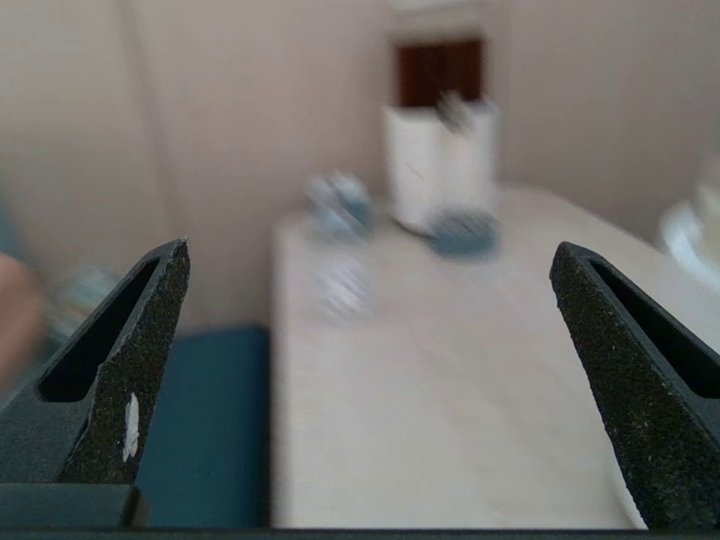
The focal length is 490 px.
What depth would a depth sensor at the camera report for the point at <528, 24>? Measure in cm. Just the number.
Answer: 104.6
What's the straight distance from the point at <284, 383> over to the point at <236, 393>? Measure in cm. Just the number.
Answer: 46.1
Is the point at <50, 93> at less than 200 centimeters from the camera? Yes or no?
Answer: Yes.
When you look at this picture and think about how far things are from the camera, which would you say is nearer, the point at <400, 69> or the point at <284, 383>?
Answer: point at <284, 383>
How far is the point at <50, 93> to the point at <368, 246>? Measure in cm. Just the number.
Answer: 71.1
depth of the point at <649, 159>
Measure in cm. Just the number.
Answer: 125.2
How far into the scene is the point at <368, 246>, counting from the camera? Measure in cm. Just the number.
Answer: 93.9
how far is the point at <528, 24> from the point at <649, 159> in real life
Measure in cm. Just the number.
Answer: 47.7
